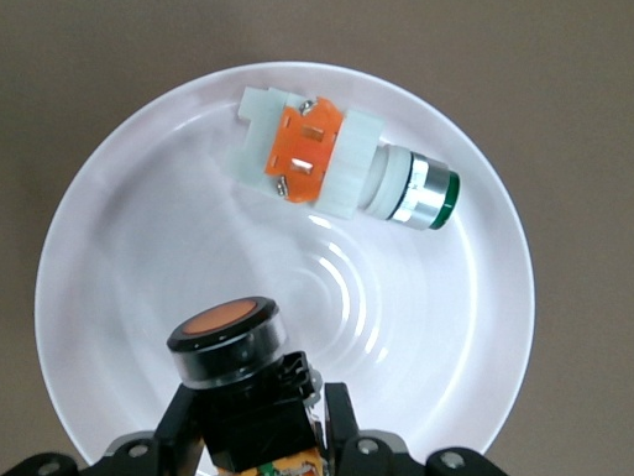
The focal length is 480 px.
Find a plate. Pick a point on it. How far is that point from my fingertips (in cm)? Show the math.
Where the fingertips would meet: at (263, 406), depth ≈ 16.4 cm
Plate: at (417, 317), depth ≈ 19.2 cm
Forward = object depth - fingertip depth = 19.2 - 16.4 = 2.8 cm
Right of the fingertips ≈ 6.0 cm
Down from the fingertips ≈ -2.5 cm
Total distance = √(forward² + right² + down²) = √(2.8² + 6.0² + (-2.5)²) = 7.1 cm
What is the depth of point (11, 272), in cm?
18.3
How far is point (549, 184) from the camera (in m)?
0.20
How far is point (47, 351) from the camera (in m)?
0.17
